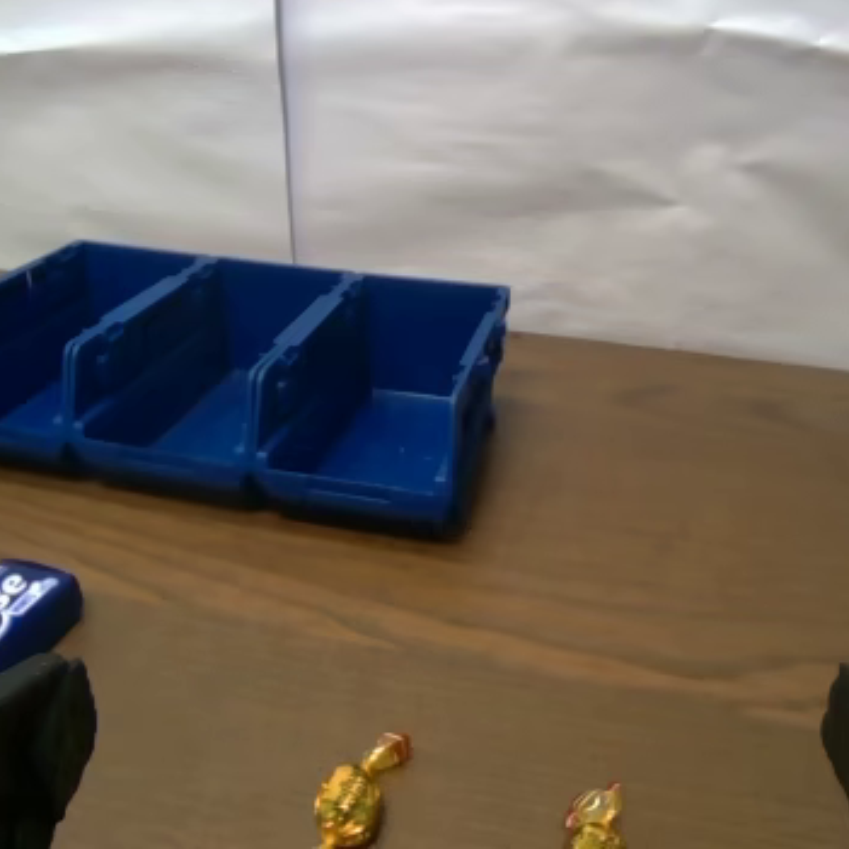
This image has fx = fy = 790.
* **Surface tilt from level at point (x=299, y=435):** 83°
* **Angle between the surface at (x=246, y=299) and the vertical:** 6°
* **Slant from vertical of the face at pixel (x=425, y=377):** 3°
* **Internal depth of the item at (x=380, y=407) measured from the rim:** 77 millimetres
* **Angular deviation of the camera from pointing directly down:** 60°
